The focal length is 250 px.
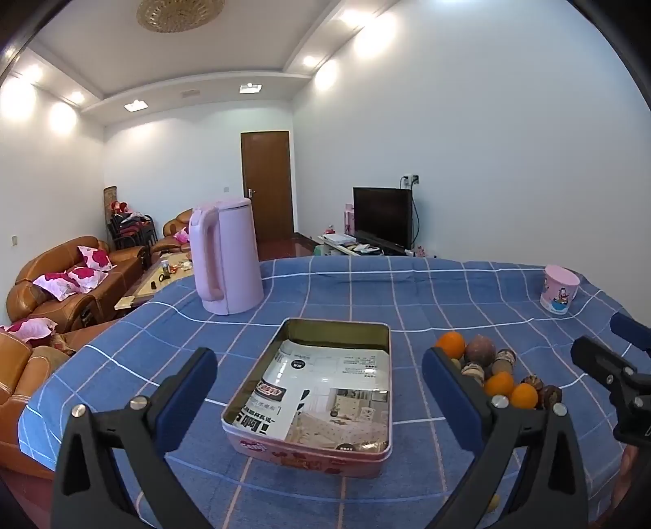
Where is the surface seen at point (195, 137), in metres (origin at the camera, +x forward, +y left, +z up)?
(3.349, 2.096, 2.392)

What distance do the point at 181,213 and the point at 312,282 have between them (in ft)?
13.129

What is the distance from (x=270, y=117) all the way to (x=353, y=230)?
9.887ft

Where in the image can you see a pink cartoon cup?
(560, 289)

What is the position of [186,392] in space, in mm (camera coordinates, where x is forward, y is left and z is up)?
(74, 48, -41)

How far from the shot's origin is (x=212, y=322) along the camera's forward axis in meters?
0.431

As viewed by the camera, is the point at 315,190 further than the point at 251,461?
Yes

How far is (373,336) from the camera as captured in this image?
33.4 centimetres

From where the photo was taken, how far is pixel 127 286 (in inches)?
82.74

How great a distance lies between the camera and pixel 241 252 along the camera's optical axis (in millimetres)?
446

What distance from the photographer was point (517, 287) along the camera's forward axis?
45.3cm

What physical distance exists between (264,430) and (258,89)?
4.472 metres

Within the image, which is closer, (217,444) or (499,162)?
(217,444)

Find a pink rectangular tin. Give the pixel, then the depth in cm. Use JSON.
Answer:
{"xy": [368, 454], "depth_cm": 15.1}

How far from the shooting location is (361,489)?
153 mm

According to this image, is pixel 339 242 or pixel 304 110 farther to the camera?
pixel 304 110

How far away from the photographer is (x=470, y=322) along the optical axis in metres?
0.383

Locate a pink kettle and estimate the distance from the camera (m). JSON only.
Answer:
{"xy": [226, 256], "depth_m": 0.428}

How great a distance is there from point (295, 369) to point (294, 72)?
3.941m

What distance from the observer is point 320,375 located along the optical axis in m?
0.301
